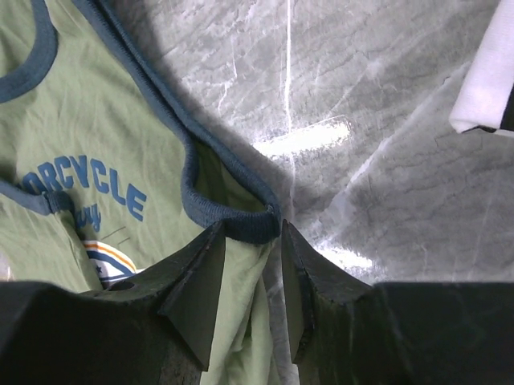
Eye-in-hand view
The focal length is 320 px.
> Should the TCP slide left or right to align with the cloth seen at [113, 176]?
left
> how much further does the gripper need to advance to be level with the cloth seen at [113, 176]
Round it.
7 centimeters
